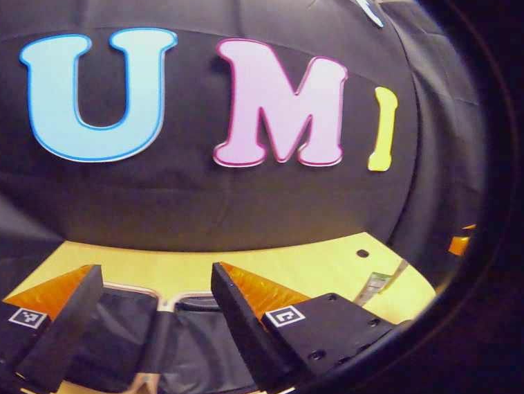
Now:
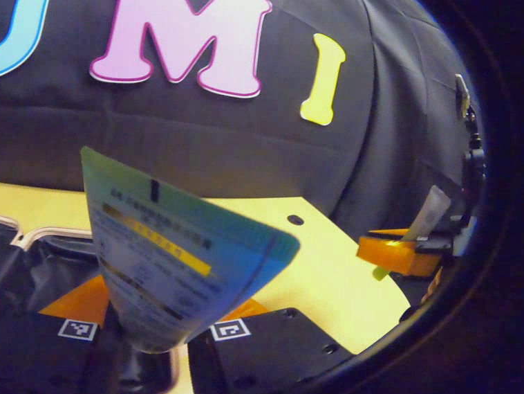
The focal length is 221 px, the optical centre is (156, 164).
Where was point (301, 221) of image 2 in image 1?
[367, 254]
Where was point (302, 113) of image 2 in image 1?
[369, 166]
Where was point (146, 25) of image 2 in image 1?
[260, 109]
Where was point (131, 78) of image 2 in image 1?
[248, 162]
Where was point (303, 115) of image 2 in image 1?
[370, 167]
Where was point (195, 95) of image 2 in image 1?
[295, 169]
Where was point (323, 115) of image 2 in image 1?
[384, 162]
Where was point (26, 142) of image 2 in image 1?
[144, 215]
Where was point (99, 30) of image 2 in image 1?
[215, 112]
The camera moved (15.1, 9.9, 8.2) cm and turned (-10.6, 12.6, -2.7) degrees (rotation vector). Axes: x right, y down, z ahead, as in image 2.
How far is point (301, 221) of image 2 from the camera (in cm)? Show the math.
Same point in image 1: (367, 254)
Lens distortion: too large to triangulate
Estimated depth ≈ 53.1 cm
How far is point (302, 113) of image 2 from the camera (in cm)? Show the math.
Same point in image 1: (369, 166)
Lens distortion: too large to triangulate
Estimated depth ≈ 50.0 cm
